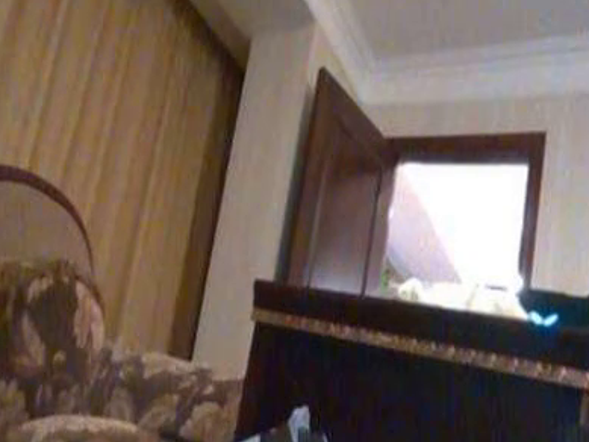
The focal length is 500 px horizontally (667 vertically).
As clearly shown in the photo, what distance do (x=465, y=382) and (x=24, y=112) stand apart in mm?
2348

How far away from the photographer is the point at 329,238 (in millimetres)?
2943

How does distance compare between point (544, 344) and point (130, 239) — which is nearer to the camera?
point (544, 344)

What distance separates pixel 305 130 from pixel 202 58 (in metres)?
0.923

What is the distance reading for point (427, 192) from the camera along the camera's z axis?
11.015ft

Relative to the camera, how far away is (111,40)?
2752mm

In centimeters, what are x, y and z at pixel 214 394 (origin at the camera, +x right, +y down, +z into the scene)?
(-23.6, 38.0, 140.3)

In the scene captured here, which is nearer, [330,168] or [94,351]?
[94,351]

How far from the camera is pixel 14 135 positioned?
89.32 inches

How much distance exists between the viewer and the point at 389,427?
0.593m

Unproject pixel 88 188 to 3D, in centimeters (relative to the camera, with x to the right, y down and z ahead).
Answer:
(-112.9, -13.3, 265.2)

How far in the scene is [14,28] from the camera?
2.249 metres

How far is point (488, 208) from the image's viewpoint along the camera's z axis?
3.139 meters

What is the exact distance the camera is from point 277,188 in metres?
2.927

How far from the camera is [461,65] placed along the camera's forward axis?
332.1 centimetres

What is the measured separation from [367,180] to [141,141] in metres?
1.446

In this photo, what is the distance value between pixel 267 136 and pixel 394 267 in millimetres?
1103

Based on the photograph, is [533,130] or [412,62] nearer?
[533,130]

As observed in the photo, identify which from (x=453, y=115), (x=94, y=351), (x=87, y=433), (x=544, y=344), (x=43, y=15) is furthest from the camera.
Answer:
(x=453, y=115)

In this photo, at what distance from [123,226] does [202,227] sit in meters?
0.728

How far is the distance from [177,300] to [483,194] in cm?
206.0

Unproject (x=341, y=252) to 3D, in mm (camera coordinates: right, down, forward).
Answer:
(281, 146, 3038)

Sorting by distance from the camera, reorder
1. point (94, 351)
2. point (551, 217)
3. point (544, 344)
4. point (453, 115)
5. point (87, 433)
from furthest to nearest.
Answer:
point (453, 115) > point (551, 217) > point (94, 351) > point (87, 433) > point (544, 344)
